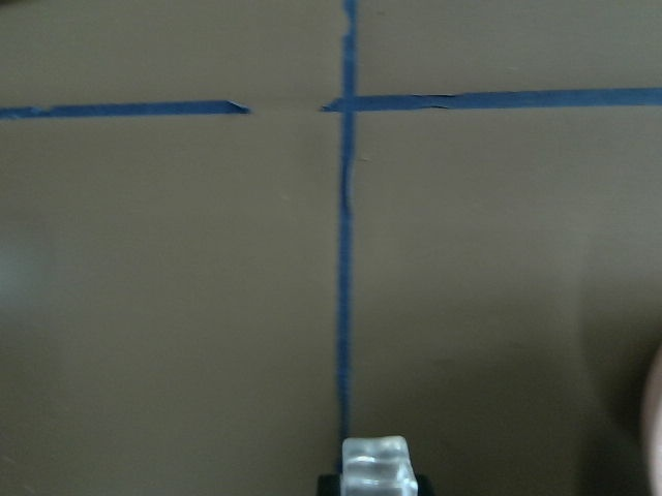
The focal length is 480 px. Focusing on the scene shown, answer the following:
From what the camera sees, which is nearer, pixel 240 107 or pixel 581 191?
pixel 581 191

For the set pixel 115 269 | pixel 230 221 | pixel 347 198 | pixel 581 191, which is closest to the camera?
pixel 581 191

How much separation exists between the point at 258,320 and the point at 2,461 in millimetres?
309

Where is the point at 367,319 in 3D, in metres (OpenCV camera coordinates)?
(0.025, 0.051, 0.333)

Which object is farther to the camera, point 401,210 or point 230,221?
point 230,221

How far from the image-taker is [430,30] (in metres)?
0.305

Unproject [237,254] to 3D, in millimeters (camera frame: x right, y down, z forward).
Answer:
(-71, 6, 358)

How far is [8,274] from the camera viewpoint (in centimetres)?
42.5

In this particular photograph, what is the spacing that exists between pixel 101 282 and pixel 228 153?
157 millimetres

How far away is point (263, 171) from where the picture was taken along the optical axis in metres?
0.347

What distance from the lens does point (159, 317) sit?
383 mm

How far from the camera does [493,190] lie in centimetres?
30.2

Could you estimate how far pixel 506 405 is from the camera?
310 mm

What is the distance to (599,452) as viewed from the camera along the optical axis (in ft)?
0.972

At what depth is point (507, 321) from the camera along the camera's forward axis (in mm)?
306

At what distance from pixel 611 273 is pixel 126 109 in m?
0.363

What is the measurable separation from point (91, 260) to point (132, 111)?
0.421 ft

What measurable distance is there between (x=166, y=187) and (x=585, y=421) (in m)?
0.334

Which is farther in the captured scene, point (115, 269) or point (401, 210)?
point (115, 269)

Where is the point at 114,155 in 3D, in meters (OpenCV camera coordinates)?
(-0.174, -0.073, 0.383)

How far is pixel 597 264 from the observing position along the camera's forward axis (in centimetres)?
28.8

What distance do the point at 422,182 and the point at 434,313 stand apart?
0.088 m

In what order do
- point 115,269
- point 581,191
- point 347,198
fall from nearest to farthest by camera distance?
1. point 581,191
2. point 347,198
3. point 115,269
